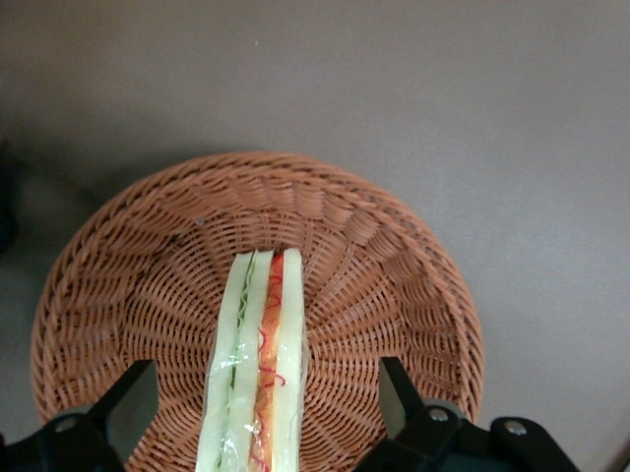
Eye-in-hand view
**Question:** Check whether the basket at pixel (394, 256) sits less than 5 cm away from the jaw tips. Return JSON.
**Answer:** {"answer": false}

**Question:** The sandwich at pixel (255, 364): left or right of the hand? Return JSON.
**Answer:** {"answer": "left"}

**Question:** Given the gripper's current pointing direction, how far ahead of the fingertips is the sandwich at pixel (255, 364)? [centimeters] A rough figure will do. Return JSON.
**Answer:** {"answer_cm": 4}

